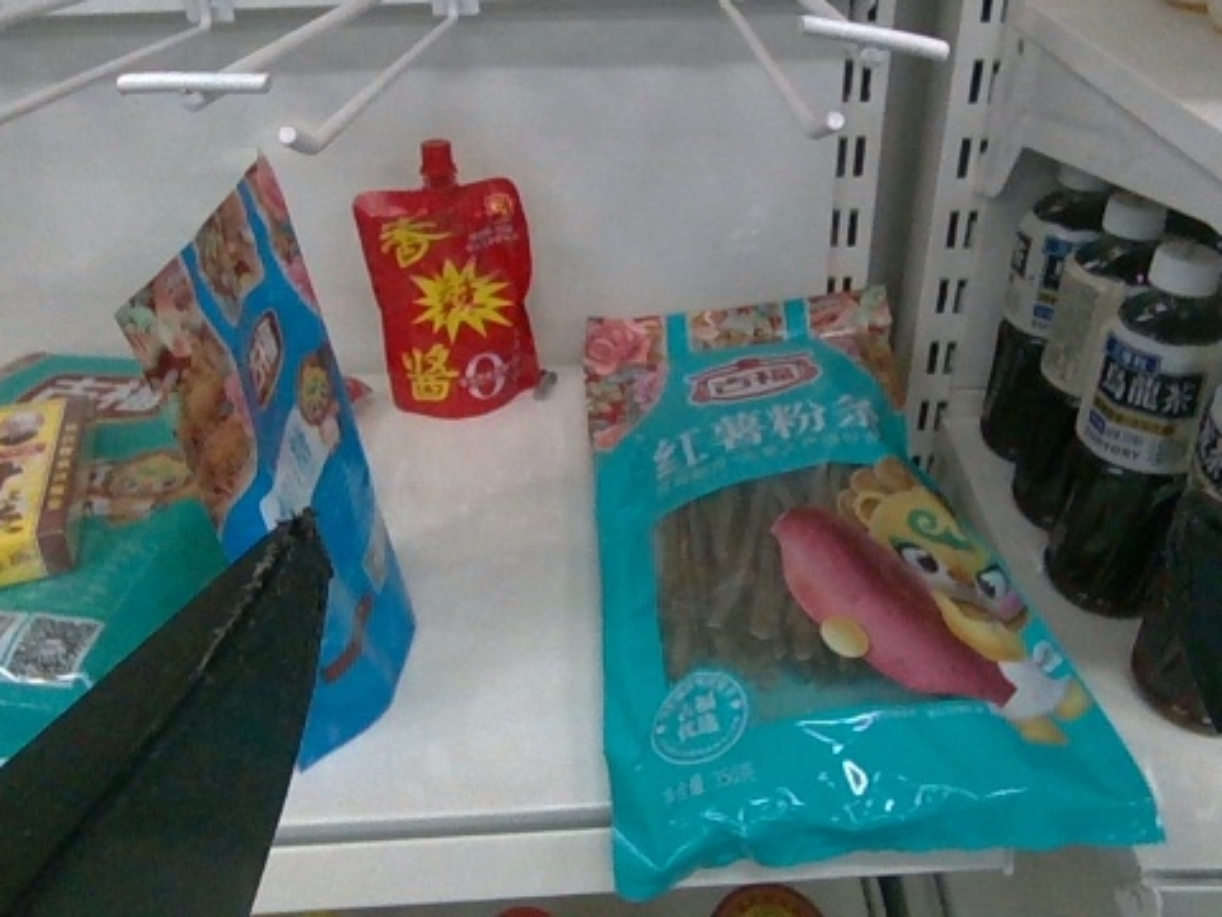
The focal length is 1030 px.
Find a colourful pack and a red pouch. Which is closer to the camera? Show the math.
Colourful pack: at (227, 332), depth ~ 36.2 cm
Red pouch: at (441, 243), depth ~ 60.2 cm
Comparison: 36.2 < 60.2
Closer to the camera: colourful pack
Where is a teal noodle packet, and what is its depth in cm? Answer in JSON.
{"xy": [833, 676], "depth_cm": 41.1}
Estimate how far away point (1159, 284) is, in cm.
49.2
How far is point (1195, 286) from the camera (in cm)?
48.5
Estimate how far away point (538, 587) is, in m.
0.517
